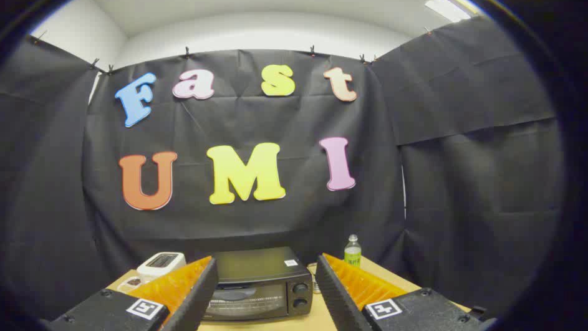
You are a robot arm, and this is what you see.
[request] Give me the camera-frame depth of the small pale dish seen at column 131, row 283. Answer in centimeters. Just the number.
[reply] 42.0
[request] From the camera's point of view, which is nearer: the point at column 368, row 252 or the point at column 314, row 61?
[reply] point at column 368, row 252
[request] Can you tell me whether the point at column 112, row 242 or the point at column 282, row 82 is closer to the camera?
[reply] point at column 112, row 242
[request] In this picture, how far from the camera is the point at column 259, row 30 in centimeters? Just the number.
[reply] 116.8
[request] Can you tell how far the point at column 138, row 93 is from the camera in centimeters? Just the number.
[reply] 80.7
